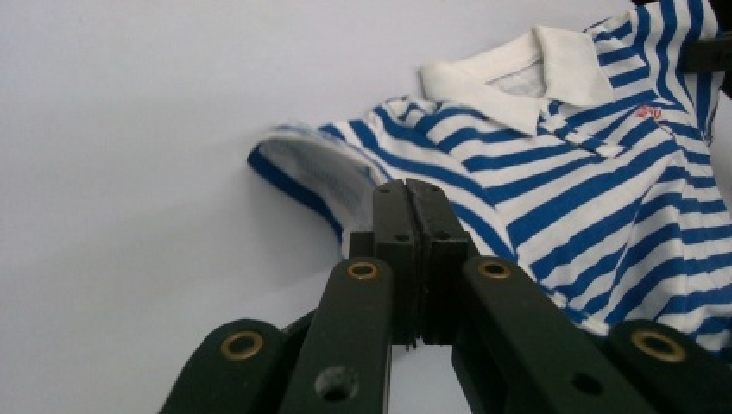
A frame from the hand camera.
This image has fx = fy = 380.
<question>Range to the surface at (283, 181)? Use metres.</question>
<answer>That's 0.167 m.</answer>
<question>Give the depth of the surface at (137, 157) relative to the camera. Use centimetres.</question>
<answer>About 14.9 cm.</answer>
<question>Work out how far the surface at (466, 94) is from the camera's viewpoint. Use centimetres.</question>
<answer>Roughly 24.0 cm from the viewpoint.</answer>
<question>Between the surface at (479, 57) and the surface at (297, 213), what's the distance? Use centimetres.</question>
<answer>Around 19.0 cm, point to point.</answer>
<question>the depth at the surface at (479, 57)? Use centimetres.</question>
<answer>I'd estimate 27.0 cm.</answer>
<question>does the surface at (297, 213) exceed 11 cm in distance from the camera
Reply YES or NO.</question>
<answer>YES.</answer>
